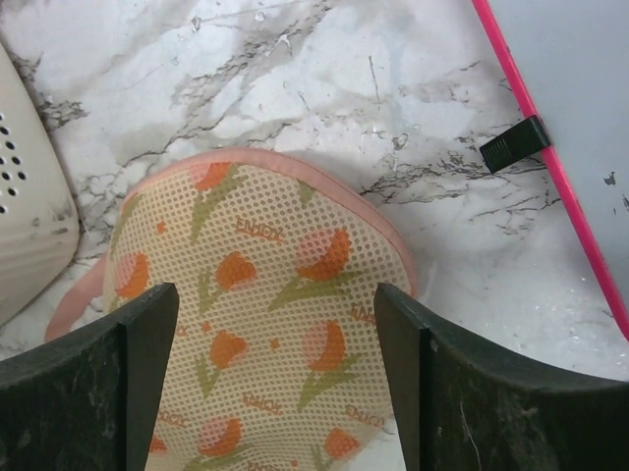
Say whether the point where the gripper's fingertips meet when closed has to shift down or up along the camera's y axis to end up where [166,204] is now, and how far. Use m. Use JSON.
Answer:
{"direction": "up", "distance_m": 0.035}

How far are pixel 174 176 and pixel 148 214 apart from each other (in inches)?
0.97

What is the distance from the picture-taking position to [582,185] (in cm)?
15.6

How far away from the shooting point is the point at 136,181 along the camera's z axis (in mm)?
275

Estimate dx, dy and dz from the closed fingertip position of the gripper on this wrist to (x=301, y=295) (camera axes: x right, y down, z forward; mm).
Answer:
(8, 9, 52)

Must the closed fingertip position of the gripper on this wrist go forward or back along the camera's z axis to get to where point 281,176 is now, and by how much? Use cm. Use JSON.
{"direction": "forward", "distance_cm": 4.4}

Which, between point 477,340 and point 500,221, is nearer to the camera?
point 477,340

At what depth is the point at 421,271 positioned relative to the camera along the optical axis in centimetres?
21.9

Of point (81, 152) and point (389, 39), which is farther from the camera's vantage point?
point (81, 152)

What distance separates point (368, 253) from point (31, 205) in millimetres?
215

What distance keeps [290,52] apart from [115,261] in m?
0.15

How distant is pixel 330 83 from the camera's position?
220 millimetres

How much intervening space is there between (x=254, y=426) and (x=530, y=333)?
146mm

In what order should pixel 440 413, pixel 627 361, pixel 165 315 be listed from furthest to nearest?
1. pixel 627 361
2. pixel 165 315
3. pixel 440 413

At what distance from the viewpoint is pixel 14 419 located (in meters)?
0.06

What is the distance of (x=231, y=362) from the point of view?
21.8 cm

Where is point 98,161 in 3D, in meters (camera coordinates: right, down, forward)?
(-0.148, -0.051, 0.284)

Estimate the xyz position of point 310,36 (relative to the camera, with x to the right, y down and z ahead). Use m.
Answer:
(-0.003, -0.103, 0.220)

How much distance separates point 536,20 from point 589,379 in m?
0.13

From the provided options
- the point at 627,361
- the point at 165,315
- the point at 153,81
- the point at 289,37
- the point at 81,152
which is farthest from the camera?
the point at 81,152

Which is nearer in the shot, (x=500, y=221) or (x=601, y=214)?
(x=601, y=214)

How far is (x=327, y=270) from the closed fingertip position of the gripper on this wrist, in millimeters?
48

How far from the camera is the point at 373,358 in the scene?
192mm

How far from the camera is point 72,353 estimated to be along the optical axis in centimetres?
8.2

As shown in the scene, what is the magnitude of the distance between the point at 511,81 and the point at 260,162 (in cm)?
10.8

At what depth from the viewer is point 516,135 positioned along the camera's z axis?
16.6cm

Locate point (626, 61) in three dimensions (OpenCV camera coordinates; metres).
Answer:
(0.090, -0.050, 0.127)
